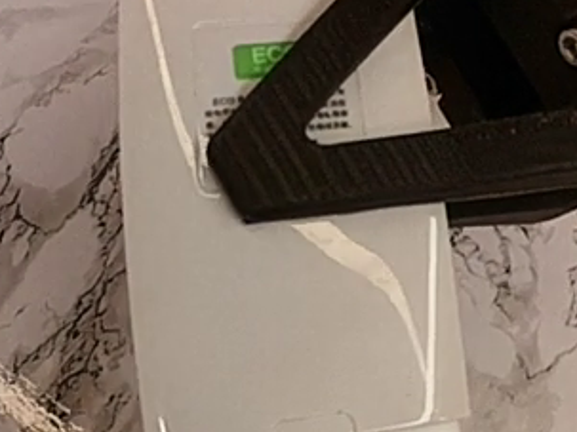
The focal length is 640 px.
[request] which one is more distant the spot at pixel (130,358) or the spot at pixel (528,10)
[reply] the spot at pixel (130,358)
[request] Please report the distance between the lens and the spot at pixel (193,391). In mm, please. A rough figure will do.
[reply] 97 mm
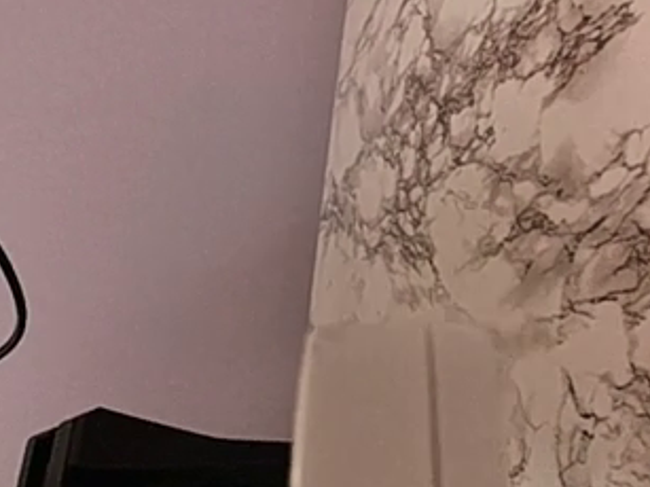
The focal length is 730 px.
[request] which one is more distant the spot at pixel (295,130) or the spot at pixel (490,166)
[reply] the spot at pixel (295,130)
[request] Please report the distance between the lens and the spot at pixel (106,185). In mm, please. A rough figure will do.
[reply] 781 mm
